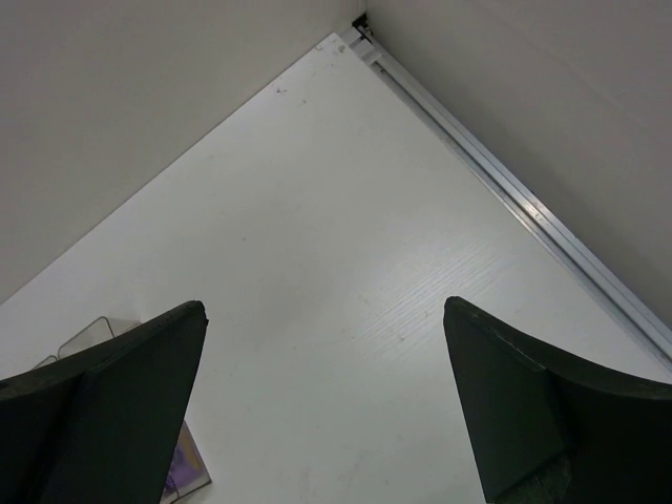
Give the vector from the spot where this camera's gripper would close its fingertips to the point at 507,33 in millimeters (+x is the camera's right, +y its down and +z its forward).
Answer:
(151, -211, 205)

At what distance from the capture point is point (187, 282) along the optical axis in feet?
1.74

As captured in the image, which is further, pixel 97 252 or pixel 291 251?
pixel 97 252

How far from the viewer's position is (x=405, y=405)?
432mm

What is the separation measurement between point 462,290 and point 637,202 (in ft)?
0.58

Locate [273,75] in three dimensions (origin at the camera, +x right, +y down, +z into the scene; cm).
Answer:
(-8.9, -24.8, 56.9)

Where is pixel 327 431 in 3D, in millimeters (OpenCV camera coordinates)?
(-12, 189, 445)

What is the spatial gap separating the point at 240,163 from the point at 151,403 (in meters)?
0.48

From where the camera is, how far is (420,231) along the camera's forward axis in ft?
1.55

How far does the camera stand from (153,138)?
1.750ft

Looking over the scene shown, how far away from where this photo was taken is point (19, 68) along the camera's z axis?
1.257 feet

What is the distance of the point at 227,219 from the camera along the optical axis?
539mm

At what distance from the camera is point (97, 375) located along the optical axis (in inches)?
3.33

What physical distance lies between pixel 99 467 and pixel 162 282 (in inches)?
19.33

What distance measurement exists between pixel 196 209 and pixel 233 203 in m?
0.05

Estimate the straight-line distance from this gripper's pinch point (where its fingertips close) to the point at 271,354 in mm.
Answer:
353

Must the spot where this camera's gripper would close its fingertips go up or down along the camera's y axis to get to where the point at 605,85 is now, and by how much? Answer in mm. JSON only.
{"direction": "up", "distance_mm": 143}

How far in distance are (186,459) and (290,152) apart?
389mm

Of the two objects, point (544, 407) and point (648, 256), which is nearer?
point (544, 407)

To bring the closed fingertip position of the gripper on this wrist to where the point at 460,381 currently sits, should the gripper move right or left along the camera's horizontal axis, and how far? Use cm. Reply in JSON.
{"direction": "right", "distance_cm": 4.4}

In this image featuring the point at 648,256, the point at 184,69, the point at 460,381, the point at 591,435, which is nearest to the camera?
the point at 591,435

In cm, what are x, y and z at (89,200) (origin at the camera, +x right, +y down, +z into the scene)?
(-33.3, -7.4, 55.1)

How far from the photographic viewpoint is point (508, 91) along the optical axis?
0.41 meters

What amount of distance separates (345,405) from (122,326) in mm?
312

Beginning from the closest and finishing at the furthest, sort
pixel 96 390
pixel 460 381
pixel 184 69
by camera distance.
pixel 96 390 < pixel 460 381 < pixel 184 69

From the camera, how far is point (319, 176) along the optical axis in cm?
52.2

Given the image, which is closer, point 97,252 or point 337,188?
point 337,188
